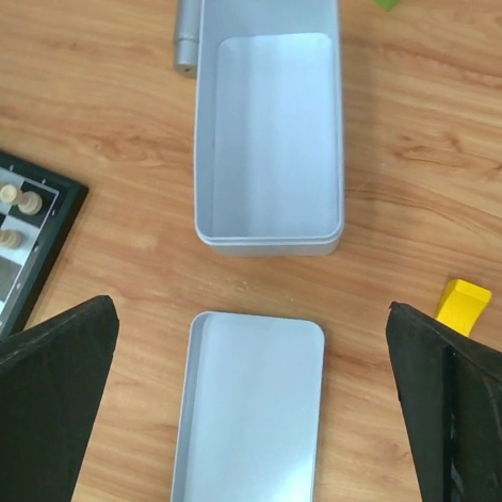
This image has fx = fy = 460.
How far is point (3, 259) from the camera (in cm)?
36.0
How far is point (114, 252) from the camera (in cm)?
36.9
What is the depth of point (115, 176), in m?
0.380
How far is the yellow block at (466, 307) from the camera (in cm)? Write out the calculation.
Actual span ≈ 2.9 cm
Opposite edges: (443, 294), (480, 315)
Span in pixels = sqrt((480 - 443)^2 + (315 - 294)^2) = 43 px
Distance = focal length * actual span / span in pixels = 460 * 2.9 / 43 = 31.0 cm
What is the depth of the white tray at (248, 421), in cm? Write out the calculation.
Actual span ≈ 10.2 cm
Opposite edges: (181, 410), (318, 422)
Span in pixels = sqrt((318 - 181)^2 + (422 - 410)^2) = 138 px
Distance = focal length * actual span / span in pixels = 460 * 10.2 / 138 = 34.0 cm
